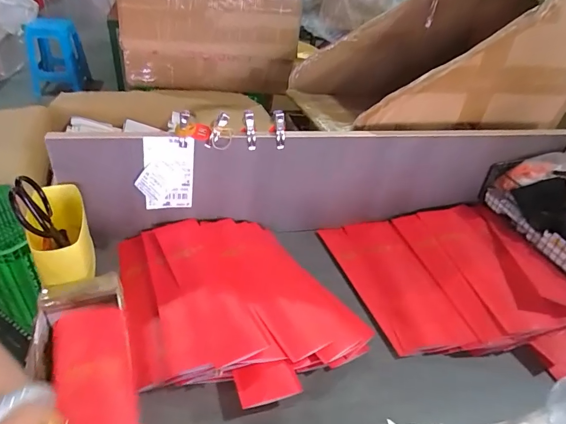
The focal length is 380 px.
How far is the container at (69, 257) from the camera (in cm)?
54.5
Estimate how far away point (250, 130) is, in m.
0.584
